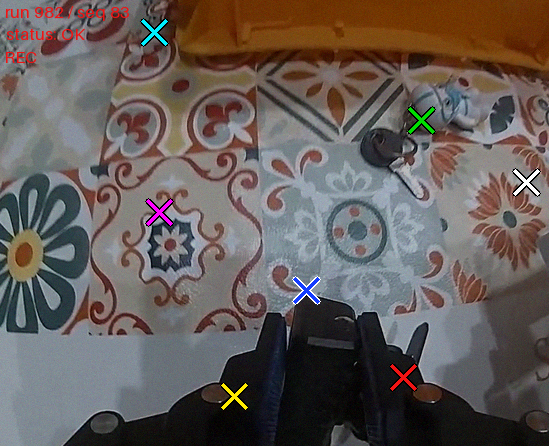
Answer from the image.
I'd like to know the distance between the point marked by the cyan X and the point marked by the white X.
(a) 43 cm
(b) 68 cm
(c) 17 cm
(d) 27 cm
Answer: d
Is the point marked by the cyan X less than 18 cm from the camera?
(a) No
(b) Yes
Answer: a
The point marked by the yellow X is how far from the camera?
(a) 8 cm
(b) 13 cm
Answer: a
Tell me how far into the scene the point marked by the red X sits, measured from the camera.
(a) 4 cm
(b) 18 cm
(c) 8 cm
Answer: c
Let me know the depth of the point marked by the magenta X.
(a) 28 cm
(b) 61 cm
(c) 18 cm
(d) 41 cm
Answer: c
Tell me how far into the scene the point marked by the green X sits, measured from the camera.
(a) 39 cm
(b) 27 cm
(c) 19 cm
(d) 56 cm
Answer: c
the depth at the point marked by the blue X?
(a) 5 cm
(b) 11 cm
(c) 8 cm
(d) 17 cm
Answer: d
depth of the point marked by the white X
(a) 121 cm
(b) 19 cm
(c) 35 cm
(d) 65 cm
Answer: b
